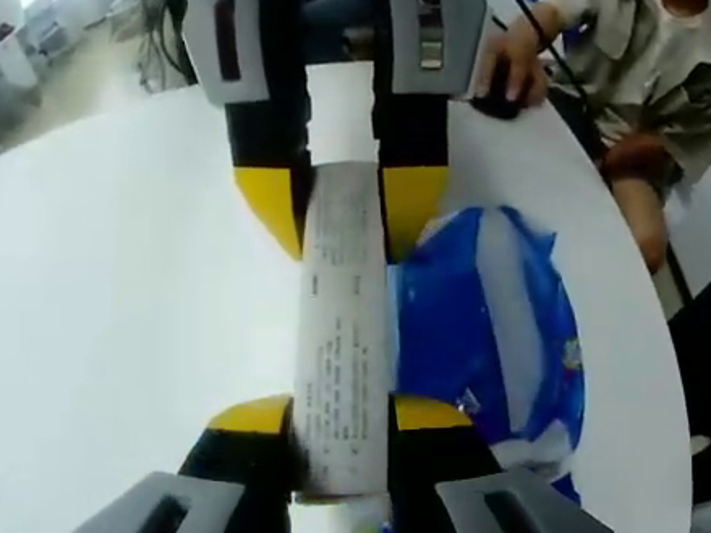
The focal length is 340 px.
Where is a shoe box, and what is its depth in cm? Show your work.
Location: (345, 331)
Opposite edges: (298, 331), (386, 331)
Apparent size = 386 - 298 = 88 px
Physical size ≈ 2.8 cm
Distance = focal length × physical size / apparent size = 340 × 2.8 / 88 = 10.8 cm
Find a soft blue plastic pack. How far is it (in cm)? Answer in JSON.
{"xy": [491, 331], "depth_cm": 13.3}
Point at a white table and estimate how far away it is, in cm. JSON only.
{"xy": [85, 344], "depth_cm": 18.3}
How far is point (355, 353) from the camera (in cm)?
10.0
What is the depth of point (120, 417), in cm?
15.9
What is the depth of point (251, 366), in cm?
17.9
